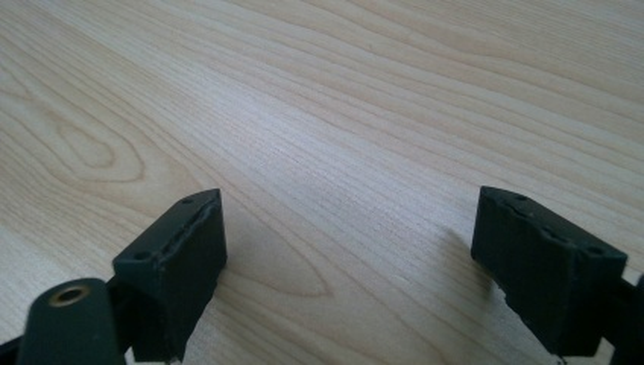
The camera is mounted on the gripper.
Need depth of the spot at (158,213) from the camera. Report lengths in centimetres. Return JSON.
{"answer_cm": 10.9}
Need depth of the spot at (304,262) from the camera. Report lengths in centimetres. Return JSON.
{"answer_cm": 10.1}
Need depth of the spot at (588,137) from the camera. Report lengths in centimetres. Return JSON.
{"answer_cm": 12.4}
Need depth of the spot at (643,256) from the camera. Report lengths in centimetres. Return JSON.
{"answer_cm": 10.2}
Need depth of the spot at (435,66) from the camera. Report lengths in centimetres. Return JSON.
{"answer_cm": 14.3}
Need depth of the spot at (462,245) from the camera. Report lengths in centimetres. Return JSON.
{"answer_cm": 10.3}
